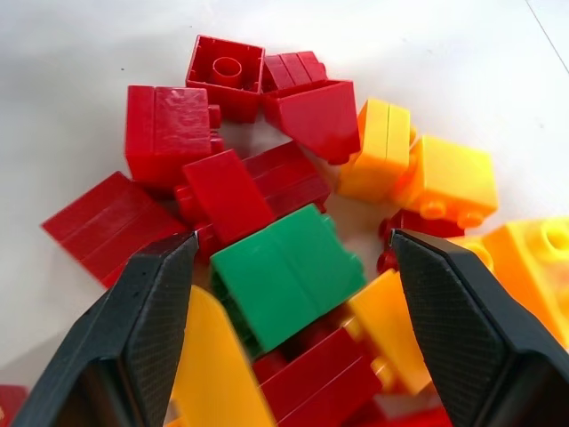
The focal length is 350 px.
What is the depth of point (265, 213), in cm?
11.3
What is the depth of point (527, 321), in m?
0.061
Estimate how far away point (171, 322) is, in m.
0.075
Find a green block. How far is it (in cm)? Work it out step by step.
Location: (285, 275)
Edges: (230, 309), (341, 246)
Apparent span = √((341 - 230)² + (309 - 246)²) = 128 px
Actual span ≈ 3.9 cm
Distance = focal length × actual span / apparent span = 350 × 3.9 / 128 = 10.7 cm
